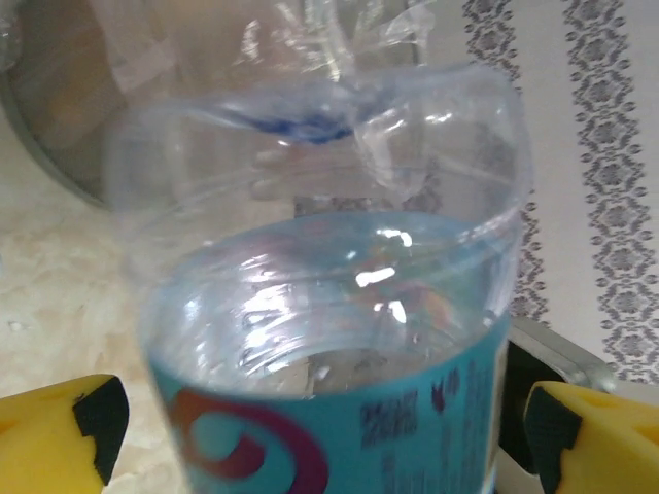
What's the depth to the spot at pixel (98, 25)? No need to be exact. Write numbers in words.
Twenty-five centimetres.

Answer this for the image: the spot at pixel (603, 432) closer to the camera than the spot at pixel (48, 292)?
Yes.

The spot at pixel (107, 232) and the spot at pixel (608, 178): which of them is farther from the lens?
The spot at pixel (608, 178).

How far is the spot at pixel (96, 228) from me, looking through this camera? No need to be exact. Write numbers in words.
Thirty-seven centimetres.

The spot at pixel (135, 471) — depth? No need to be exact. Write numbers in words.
Thirty-eight centimetres.

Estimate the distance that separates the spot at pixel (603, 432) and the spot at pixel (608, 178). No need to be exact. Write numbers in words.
Sixty-two centimetres.

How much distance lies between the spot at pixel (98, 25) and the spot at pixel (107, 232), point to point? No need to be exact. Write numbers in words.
Nineteen centimetres.

